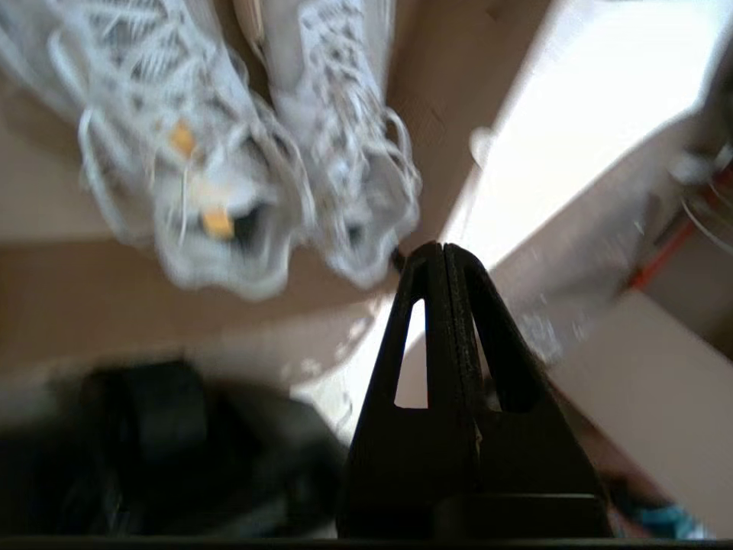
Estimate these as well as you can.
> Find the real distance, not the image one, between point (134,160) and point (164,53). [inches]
2.0 inches.
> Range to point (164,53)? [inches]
9.2 inches.
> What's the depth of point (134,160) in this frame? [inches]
9.8 inches.
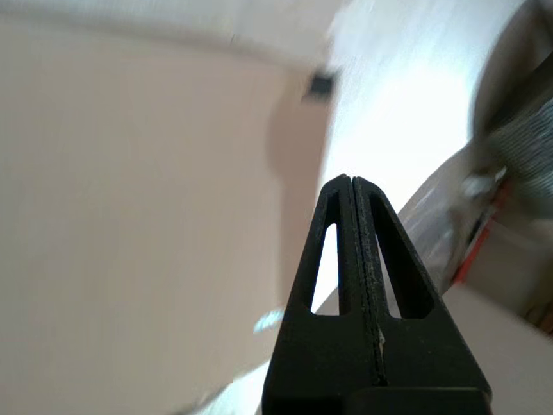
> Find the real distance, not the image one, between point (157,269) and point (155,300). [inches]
1.1 inches.
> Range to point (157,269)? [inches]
13.8 inches.
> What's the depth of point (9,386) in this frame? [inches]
11.3 inches.
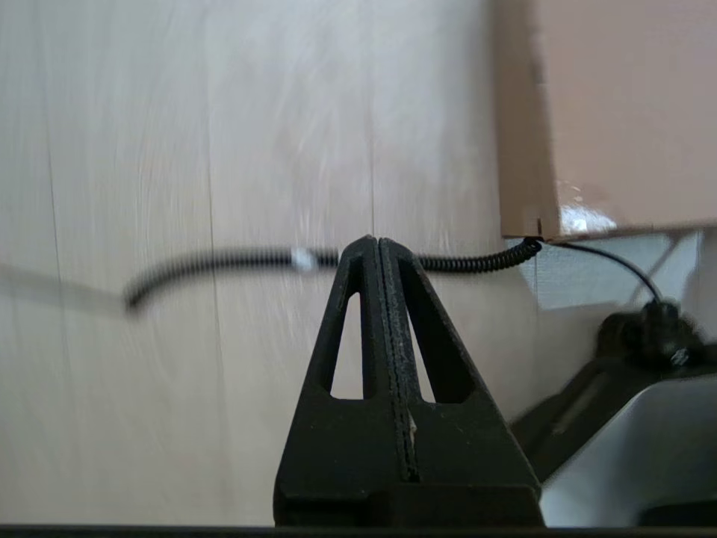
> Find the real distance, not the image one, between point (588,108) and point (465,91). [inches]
7.1 inches.
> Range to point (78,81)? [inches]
23.8 inches.
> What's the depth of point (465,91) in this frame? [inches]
24.6 inches.
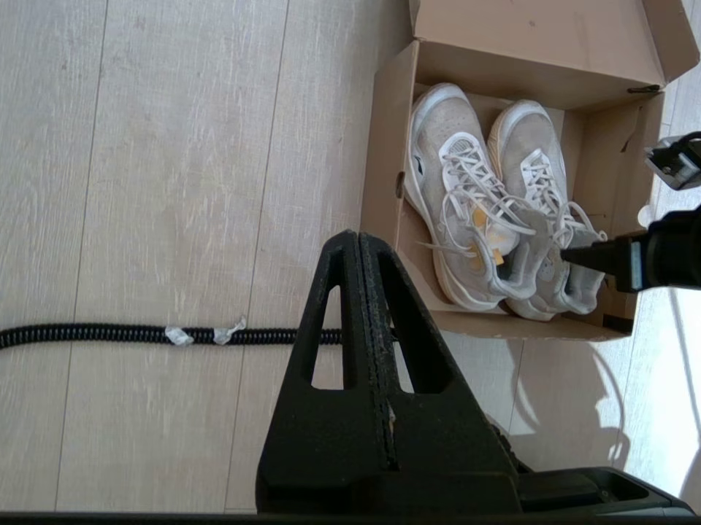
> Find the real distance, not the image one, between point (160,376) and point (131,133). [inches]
11.8 inches.
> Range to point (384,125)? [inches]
23.2 inches.
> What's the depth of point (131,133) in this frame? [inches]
21.9 inches.
